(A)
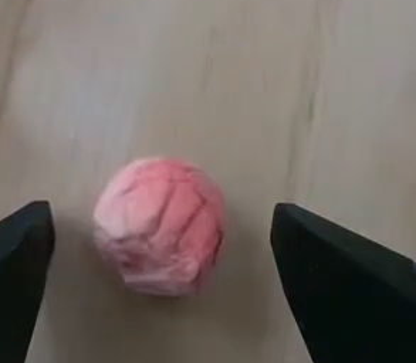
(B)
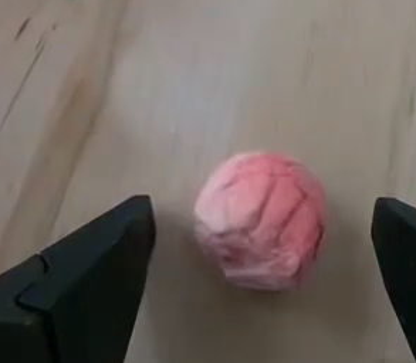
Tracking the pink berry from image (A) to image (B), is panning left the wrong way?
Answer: Yes
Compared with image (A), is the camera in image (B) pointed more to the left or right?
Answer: Left
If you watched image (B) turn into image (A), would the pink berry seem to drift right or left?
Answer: Left
